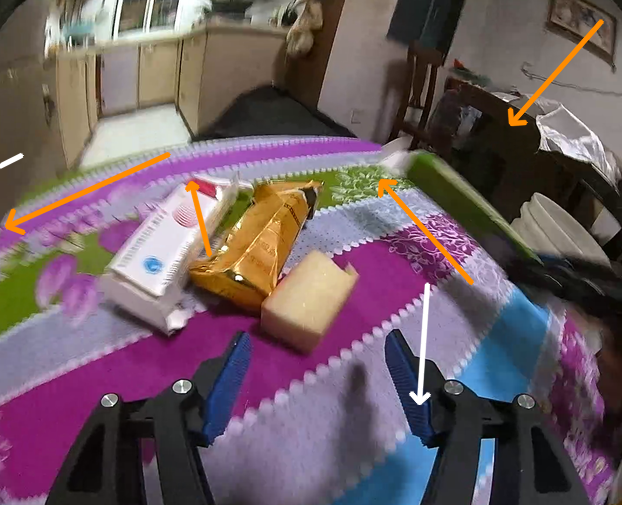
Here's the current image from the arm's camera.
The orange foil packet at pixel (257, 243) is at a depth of 0.148 meters.
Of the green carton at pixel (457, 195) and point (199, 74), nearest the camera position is the green carton at pixel (457, 195).
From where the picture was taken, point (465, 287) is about 0.206 meters away.
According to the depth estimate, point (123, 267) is 0.124 meters from the camera.
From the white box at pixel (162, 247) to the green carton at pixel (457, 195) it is 0.197 meters.
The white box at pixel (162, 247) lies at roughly 0.145 meters from the camera.
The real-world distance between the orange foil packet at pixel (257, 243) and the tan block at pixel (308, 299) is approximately 0.044 meters.
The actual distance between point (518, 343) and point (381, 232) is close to 0.164 meters.
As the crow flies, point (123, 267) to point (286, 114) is 1.176 meters.
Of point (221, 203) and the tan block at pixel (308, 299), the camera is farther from point (221, 203).
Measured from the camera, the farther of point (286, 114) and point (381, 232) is point (286, 114).
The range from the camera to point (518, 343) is 0.169 meters.
